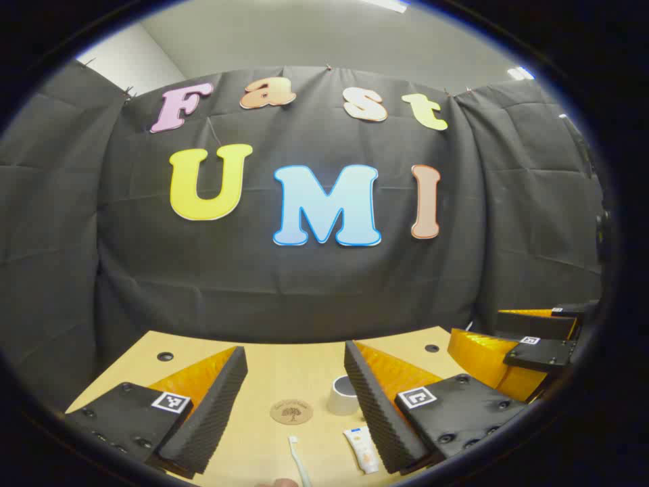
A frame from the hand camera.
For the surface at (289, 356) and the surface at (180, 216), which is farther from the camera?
The surface at (180, 216), I'd say.
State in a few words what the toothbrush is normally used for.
Cleaning teeth
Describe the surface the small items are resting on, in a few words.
A light wood-coloured tabletop
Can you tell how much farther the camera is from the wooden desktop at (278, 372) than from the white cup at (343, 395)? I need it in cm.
20.3 centimeters behind.
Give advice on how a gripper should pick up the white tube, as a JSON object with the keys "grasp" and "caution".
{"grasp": "close the jaws gently across the sides of the tube's body", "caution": "avoid squeezing hard, as the contents could be forced out"}
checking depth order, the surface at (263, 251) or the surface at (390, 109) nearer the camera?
The surface at (263, 251) is closer to the camera.
